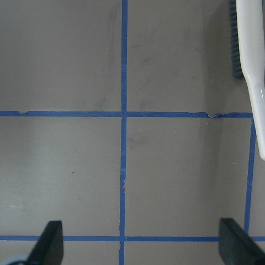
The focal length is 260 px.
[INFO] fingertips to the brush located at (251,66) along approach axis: 25.7 centimetres.
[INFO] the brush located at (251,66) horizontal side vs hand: Right.
